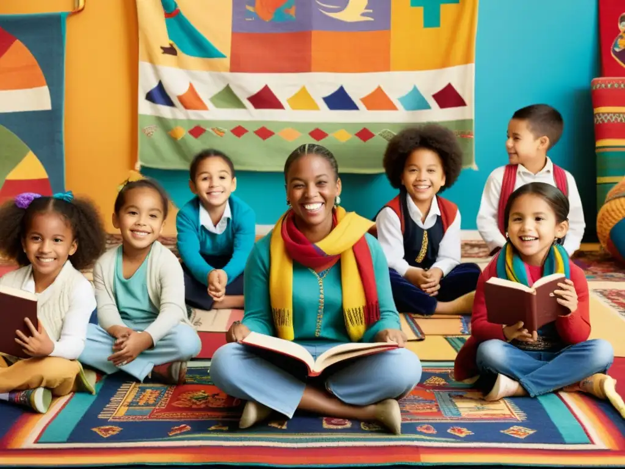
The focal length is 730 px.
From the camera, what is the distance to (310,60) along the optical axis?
13.9ft

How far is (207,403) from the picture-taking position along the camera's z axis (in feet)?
6.61

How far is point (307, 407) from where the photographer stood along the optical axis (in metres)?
1.89

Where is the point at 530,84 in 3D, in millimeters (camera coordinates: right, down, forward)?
(1277, -877, 4297)

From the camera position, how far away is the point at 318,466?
1.63 meters

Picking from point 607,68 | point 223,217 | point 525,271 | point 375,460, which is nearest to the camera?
point 375,460

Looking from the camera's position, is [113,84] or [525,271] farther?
[113,84]

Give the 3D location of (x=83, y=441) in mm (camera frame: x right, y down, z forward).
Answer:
(-548, 496, 1757)

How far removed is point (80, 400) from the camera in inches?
79.8

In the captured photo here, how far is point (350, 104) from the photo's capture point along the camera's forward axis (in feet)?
13.9

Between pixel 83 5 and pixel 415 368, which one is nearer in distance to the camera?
pixel 415 368

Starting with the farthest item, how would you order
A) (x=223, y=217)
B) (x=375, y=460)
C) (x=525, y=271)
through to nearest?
1. (x=223, y=217)
2. (x=525, y=271)
3. (x=375, y=460)

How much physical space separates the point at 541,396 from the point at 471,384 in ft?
0.70

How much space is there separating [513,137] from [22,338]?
7.68 feet

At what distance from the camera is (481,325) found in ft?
6.96

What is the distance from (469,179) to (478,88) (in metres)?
0.54

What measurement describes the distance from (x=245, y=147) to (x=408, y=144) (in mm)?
1373

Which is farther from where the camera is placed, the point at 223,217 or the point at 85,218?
the point at 223,217

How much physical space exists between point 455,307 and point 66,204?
5.25ft

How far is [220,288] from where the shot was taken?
118 inches

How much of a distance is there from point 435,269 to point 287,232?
1.16 meters

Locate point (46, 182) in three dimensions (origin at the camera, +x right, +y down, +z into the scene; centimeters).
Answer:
(-157, -31, 433)

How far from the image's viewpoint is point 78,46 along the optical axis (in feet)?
14.3
